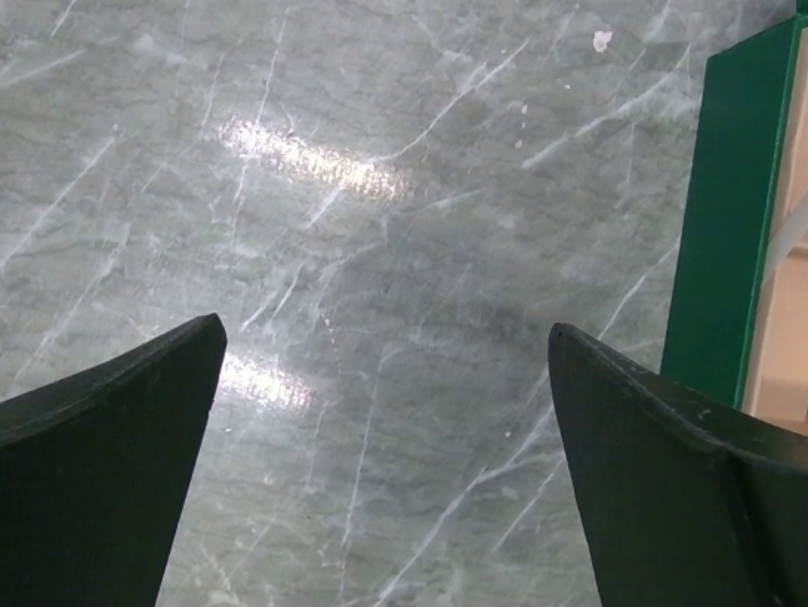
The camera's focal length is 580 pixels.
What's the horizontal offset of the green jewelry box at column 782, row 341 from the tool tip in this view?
Right: 187 mm.
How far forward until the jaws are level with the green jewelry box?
69 mm.
